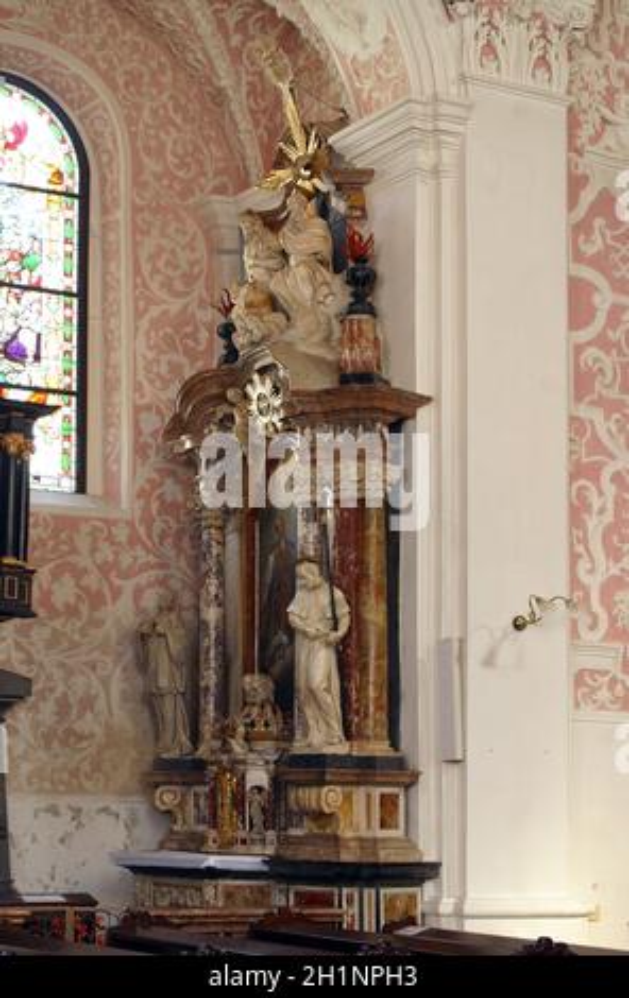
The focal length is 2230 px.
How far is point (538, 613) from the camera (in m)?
12.086
